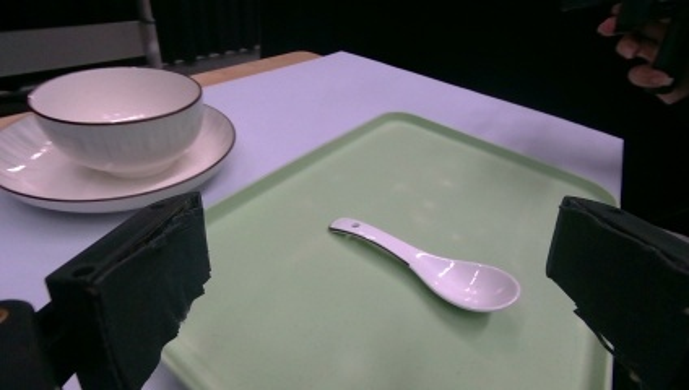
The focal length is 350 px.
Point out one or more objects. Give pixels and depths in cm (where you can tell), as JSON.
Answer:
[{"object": "spoon", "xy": [439, 268], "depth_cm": 23.9}, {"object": "bowl", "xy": [114, 114]}]

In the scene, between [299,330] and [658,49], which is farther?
[658,49]

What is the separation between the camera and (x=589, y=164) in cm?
42.8

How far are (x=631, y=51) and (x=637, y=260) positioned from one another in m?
0.426

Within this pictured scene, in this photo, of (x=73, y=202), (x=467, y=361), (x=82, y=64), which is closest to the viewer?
(x=467, y=361)

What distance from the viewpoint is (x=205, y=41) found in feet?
7.444

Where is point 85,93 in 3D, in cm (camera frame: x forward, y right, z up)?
(28.5, -21.1, 8.3)

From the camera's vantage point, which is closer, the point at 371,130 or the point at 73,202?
the point at 73,202

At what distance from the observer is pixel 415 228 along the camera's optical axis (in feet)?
0.940

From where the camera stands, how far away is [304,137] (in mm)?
396

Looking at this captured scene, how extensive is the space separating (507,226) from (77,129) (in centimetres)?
33.0

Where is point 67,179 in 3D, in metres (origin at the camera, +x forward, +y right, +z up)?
(0.281, -0.222, 0.013)

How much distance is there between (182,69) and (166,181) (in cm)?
218.2

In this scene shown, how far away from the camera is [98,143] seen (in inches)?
9.25

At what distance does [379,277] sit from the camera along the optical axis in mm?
241

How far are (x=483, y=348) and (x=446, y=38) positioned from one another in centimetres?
115.0

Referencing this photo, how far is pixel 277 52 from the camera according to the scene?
157.0 centimetres

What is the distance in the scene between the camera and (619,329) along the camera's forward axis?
0.230 ft
